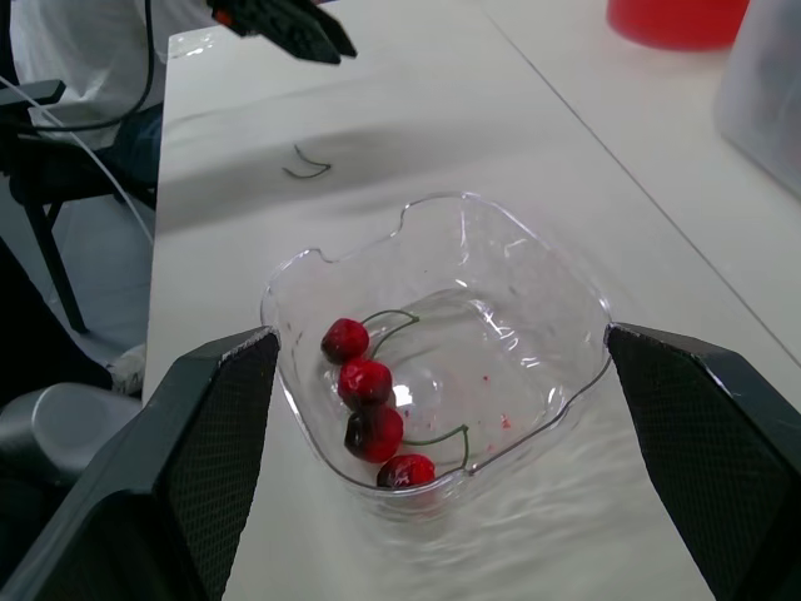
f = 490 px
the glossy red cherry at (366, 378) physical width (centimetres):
3.1
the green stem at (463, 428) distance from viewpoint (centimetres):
26.8
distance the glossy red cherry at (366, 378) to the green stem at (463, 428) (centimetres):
6.2
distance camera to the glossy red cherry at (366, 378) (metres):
0.281
